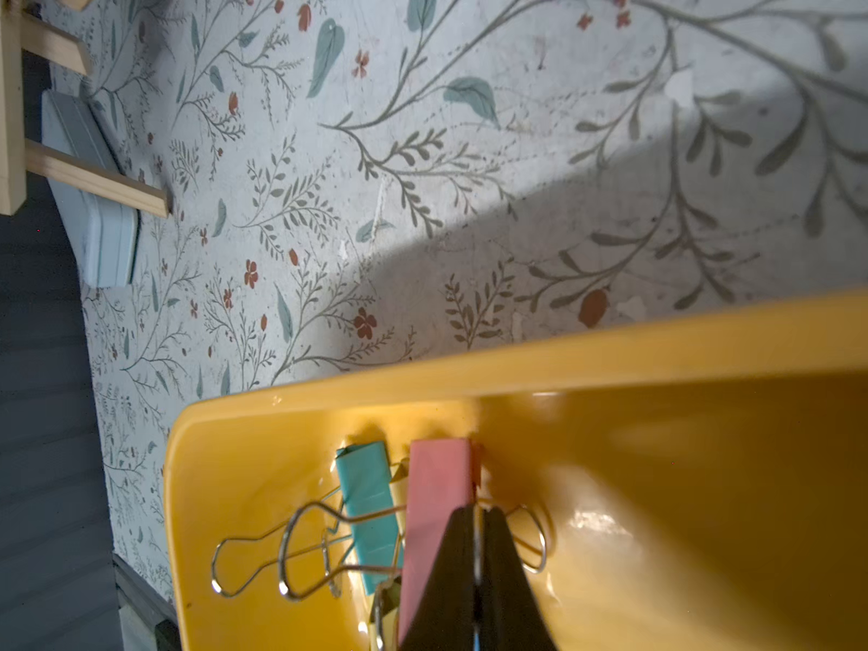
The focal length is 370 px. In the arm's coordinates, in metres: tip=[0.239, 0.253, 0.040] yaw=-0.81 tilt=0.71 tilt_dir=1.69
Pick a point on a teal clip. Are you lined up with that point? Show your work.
Teal clip: at (368, 506)
Spot straight below the gripper: (531, 483)
Offset right in the picture ≈ -0.065 m
Offset up in the picture ≈ -0.022 m
Picture right, in the arm's axes = (cos(yaw), sin(yaw)) = (cos(-0.81), sin(-0.81)) = (0.689, -0.724)
Picture up, in the arm's axes = (-sin(yaw), cos(yaw)) = (0.724, 0.689)
Move = offset right × picture right + offset up × picture up = -0.065 × (0.689, -0.724) + (-0.022) × (0.724, 0.689) = (-0.061, 0.032) m
Target = tip + move = (0.239, 0.253) + (-0.061, 0.032) = (0.178, 0.285) m
Length of the move = √((-0.061)² + 0.032²) = 0.069 m
Lined up (within 0.02 m)? 0.069 ≥ 0.02, so no
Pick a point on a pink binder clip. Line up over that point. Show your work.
Pink binder clip: at (435, 506)
Spot straight below the gripper: (531, 483)
Offset right in the picture ≈ -0.015 m
Offset up in the picture ≈ 0.002 m
Picture right, in the arm's axes = (cos(yaw), sin(yaw)) = (cos(-0.81), sin(-0.81)) = (0.689, -0.724)
Picture up, in the arm's axes = (-sin(yaw), cos(yaw)) = (0.724, 0.689)
Move = offset right × picture right + offset up × picture up = -0.015 × (0.689, -0.724) + 0.002 × (0.724, 0.689) = (-0.009, 0.012) m
Target = tip + move = (0.239, 0.253) + (-0.009, 0.012) = (0.230, 0.265) m
Length of the move = √((-0.009)² + 0.012²) = 0.015 m
Lined up already (within 0.02 m)? 0.015 < 0.02, so yes
